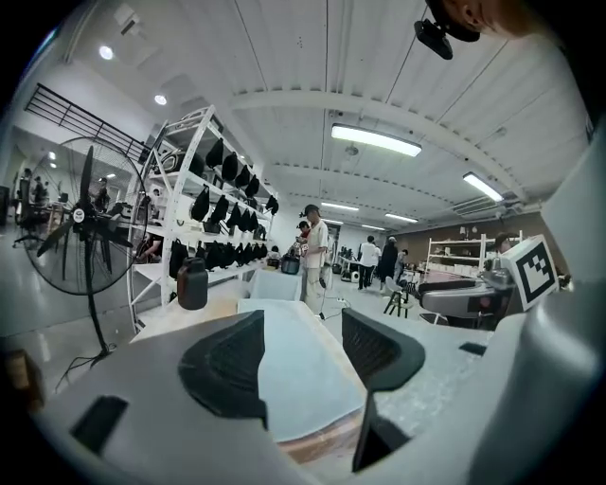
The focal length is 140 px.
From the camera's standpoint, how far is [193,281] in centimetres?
48.8

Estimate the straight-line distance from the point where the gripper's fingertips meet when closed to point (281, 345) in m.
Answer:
0.452

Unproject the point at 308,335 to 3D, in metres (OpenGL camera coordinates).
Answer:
(0.013, -0.384, -0.508)

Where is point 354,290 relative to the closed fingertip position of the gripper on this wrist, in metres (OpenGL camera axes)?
(1.466, -1.452, -3.876)

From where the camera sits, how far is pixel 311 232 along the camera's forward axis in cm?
196.9

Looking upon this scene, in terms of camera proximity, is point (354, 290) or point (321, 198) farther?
point (321, 198)

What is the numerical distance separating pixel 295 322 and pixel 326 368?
0.280 meters

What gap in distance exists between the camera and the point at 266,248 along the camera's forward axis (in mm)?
2399

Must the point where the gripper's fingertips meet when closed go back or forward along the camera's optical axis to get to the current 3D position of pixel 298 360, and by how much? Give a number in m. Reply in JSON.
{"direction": "forward", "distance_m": 0.255}

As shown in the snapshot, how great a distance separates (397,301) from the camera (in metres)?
1.867

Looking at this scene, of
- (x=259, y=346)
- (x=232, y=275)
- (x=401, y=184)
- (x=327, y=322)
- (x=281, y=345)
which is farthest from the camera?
(x=401, y=184)

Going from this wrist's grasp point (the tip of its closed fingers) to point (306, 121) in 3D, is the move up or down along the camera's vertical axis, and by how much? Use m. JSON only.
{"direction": "up", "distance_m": 1.860}

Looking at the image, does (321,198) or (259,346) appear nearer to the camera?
(259,346)

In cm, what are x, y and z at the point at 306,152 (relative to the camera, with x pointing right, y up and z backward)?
(2.7, 177.9, -262.6)

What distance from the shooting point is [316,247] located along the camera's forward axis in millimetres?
1897

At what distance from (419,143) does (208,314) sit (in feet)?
9.971

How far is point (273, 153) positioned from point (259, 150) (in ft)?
1.268

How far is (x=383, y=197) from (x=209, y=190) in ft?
14.485

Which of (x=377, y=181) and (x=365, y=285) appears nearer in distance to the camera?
(x=377, y=181)

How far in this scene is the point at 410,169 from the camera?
2314 mm

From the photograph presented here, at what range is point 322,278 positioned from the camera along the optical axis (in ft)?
6.887

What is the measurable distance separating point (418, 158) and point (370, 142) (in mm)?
1268

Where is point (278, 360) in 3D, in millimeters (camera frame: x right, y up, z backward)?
(-79, -365, -352)

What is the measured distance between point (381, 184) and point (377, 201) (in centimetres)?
122.7

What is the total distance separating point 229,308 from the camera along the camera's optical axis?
0.600 meters

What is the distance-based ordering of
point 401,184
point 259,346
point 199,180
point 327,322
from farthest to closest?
point 401,184
point 327,322
point 199,180
point 259,346

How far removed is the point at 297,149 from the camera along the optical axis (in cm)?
257.5
